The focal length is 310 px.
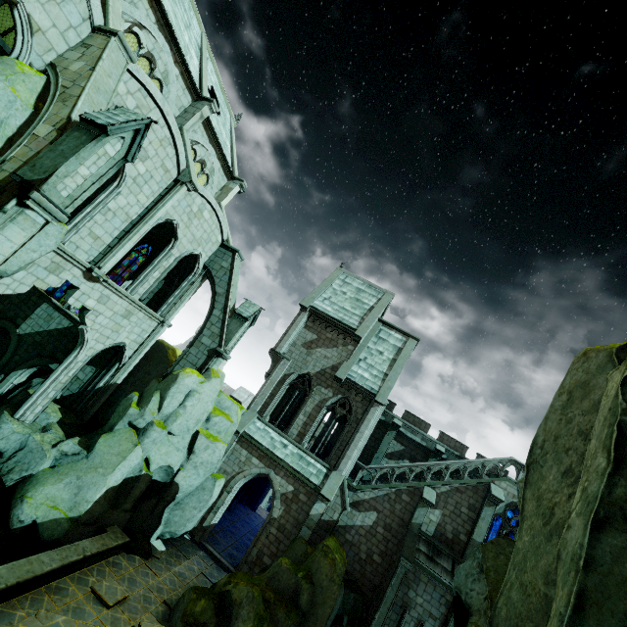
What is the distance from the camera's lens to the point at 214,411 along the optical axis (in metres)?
17.6

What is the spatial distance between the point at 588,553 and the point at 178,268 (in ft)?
72.1

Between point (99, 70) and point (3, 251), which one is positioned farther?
point (99, 70)

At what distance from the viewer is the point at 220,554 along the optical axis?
720 inches

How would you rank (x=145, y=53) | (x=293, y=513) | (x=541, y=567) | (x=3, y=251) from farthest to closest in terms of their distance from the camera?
(x=293, y=513)
(x=145, y=53)
(x=3, y=251)
(x=541, y=567)

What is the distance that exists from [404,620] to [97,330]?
21588 millimetres

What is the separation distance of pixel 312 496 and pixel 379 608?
6067 mm

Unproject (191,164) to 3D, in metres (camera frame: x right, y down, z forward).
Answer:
(-6.33, -7.75, 16.27)

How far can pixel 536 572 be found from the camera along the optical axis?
12.1ft

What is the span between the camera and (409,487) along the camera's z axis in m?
19.4

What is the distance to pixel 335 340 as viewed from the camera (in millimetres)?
23203

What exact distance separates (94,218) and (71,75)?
5.44 meters

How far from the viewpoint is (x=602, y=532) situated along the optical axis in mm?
2627

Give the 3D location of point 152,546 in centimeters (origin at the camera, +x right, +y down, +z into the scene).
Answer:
(-794, 1146, 1545)

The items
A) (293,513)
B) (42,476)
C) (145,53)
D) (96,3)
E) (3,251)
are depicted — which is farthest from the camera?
(293,513)

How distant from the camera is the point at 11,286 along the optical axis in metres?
11.7

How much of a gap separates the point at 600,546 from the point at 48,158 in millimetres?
11667

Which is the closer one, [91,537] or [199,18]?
[91,537]

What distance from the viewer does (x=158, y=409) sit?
15.4m

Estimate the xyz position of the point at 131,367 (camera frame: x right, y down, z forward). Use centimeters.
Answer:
(-1068, 320, 1842)

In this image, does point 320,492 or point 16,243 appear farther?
point 320,492

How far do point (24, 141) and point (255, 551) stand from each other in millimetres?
20720

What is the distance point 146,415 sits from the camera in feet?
49.0
